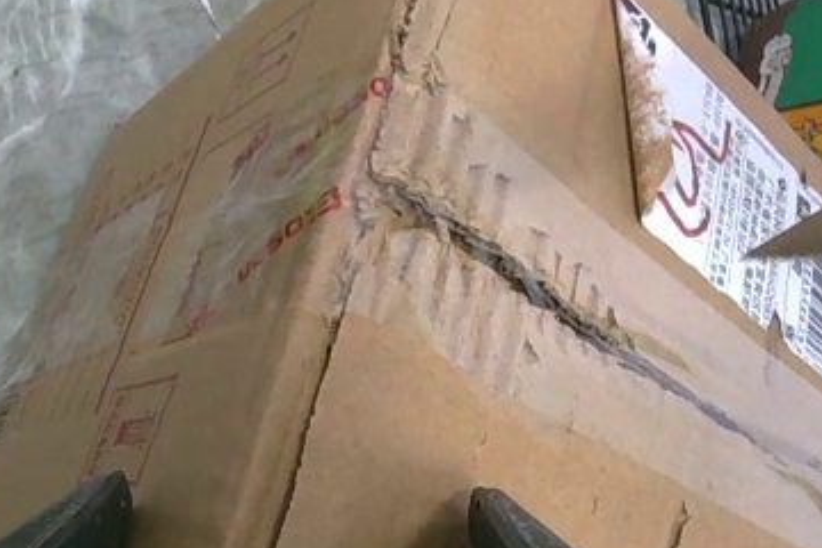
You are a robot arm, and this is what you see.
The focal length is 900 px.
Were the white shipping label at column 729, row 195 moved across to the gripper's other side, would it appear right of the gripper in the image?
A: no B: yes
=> A
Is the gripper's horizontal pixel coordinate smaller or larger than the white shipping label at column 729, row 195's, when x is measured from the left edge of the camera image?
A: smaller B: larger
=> A
